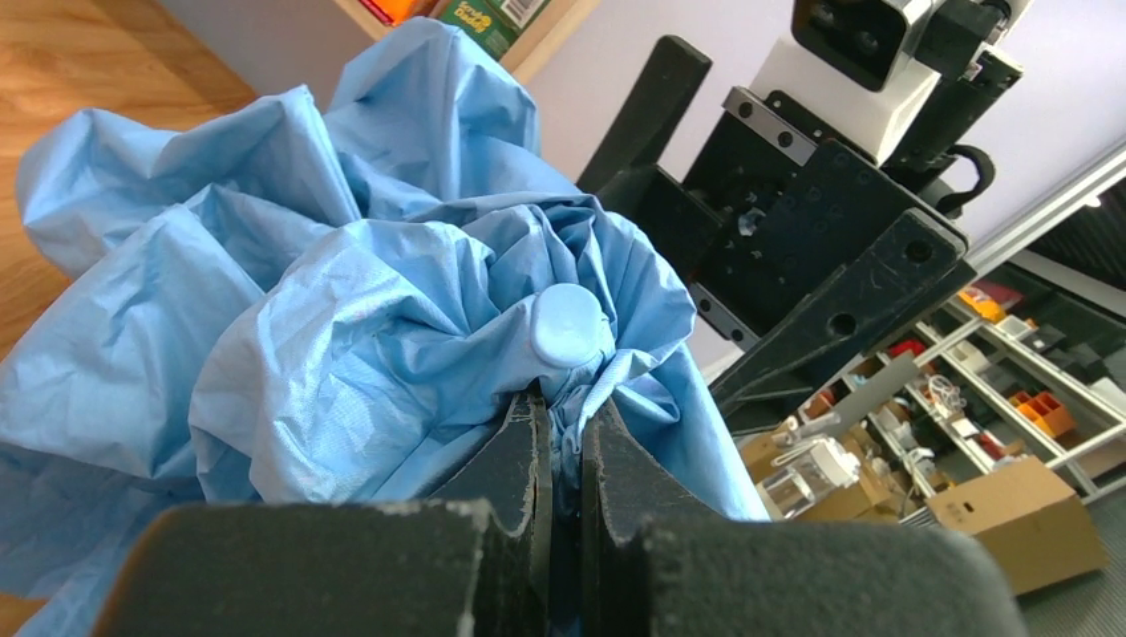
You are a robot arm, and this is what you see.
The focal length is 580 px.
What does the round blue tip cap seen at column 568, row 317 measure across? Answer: 1.5 centimetres
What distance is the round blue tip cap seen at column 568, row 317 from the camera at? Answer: 12.6 centimetres
